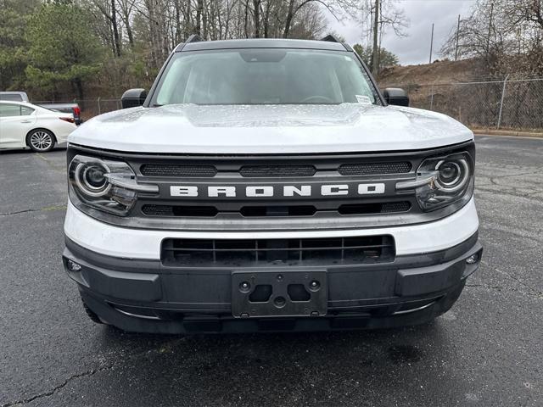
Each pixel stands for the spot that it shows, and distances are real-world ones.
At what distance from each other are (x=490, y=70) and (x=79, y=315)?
18673 mm

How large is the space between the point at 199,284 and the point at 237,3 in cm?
3087

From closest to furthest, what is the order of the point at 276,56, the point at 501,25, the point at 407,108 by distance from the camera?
the point at 407,108 → the point at 276,56 → the point at 501,25

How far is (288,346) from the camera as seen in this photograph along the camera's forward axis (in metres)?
2.23

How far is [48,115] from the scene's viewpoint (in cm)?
1088

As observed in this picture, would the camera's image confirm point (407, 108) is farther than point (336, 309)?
Yes

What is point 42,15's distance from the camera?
88.9 feet

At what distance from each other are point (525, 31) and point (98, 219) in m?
18.3

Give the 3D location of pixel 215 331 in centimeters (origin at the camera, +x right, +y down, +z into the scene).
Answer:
(-26, 59, 178)

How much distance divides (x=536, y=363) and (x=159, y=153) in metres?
2.19

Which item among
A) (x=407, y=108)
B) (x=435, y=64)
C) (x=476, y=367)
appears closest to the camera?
(x=476, y=367)

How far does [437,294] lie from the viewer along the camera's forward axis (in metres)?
1.70

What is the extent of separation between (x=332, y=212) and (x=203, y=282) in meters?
0.60

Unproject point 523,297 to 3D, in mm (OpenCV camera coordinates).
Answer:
(1793, 666, 2758)

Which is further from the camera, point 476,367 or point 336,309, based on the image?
point 476,367

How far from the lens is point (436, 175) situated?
1.69 m

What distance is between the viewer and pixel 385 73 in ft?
148

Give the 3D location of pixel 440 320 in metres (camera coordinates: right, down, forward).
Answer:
(1.08, 0.75, 2.48)

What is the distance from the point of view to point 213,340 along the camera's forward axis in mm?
2303

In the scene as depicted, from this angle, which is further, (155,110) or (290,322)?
(155,110)

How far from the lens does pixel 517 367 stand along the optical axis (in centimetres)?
203

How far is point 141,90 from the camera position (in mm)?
3365

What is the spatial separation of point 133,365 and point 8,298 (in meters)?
1.39
